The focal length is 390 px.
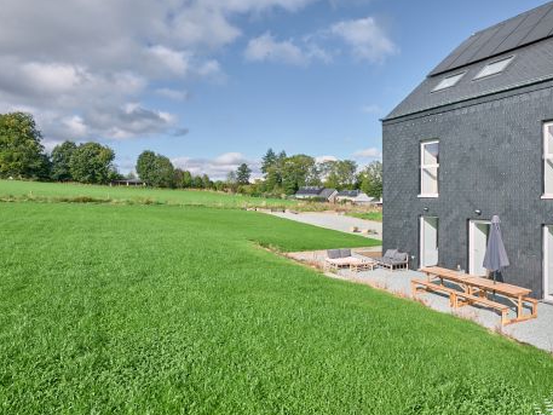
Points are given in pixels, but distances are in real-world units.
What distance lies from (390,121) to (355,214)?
3795cm

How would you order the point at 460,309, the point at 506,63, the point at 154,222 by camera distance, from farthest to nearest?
the point at 154,222 > the point at 506,63 > the point at 460,309

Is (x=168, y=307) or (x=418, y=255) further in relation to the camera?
(x=418, y=255)

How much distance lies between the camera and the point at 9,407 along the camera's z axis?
4.45 m

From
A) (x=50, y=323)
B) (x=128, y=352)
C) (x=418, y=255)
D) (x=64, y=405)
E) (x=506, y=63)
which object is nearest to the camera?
(x=64, y=405)

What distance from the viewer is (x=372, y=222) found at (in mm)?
42651

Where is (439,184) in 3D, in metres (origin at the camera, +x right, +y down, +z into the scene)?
(6.11, -0.86, 14.03)

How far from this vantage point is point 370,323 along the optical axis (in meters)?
7.53

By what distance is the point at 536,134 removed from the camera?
414 inches

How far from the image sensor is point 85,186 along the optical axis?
264 ft

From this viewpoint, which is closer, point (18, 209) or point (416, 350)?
point (416, 350)

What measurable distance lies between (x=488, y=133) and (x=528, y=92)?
66.7 inches

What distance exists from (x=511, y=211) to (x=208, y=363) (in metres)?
10.1

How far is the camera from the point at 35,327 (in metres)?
6.73

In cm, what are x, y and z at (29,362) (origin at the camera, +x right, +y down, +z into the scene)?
(-318, 200, 546)

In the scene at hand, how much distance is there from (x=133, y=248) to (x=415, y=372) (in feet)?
41.6

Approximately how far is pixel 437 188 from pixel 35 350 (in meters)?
13.2

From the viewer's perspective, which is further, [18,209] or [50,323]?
[18,209]

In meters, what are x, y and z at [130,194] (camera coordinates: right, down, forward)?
(-25.24, -2.42, 70.54)

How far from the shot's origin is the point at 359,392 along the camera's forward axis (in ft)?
16.1

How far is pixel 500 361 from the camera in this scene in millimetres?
6147

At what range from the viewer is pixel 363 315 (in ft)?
26.5

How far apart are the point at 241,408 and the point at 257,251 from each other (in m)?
13.1
